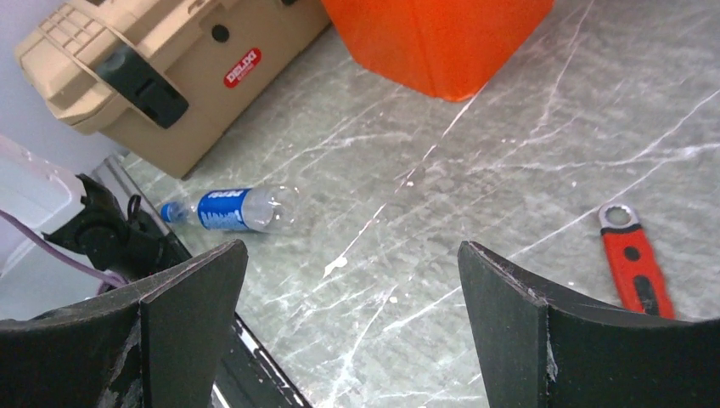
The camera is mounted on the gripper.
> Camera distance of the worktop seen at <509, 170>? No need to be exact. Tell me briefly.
Maybe 417 millimeters.
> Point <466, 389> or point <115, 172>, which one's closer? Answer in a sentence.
Point <466, 389> is closer to the camera.
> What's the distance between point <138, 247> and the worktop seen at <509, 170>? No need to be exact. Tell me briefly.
Around 476 millimeters.
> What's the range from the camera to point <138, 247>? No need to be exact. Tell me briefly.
Looks like 480 millimeters.
